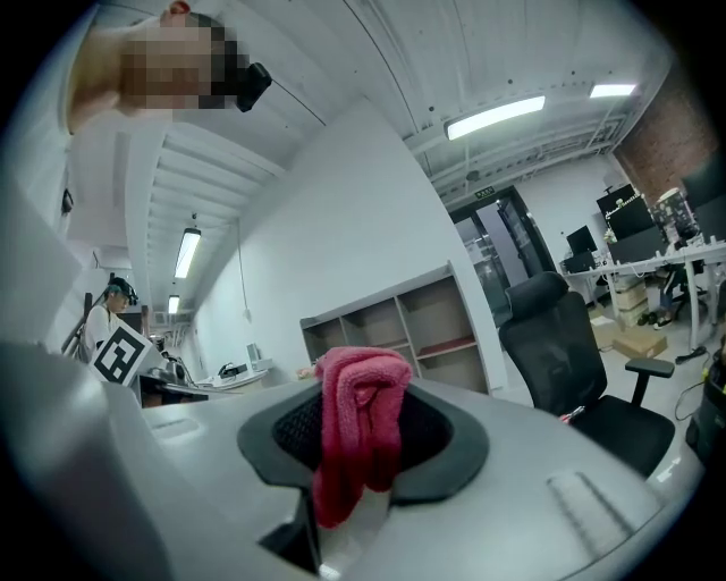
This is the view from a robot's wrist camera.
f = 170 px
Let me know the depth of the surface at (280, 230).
Roughly 1.35 metres.

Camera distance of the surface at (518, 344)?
Approximately 0.62 metres.

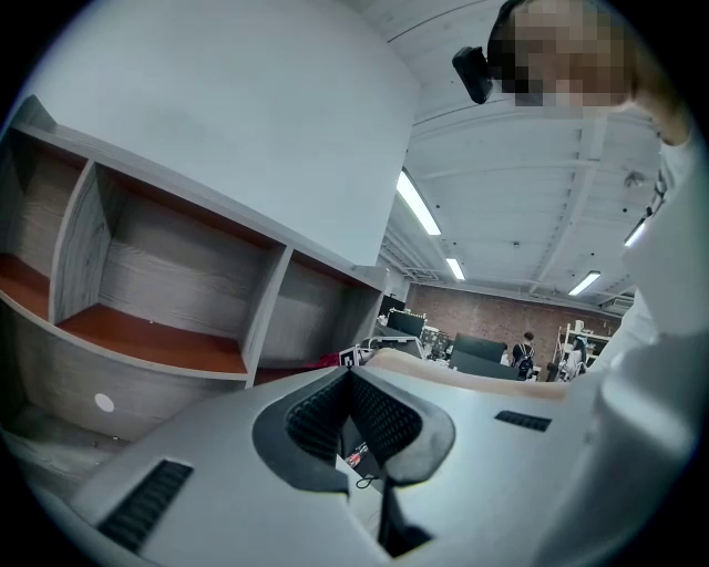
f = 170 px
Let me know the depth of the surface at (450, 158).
Roughly 1.39 metres.

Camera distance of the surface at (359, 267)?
Approximately 0.48 metres.

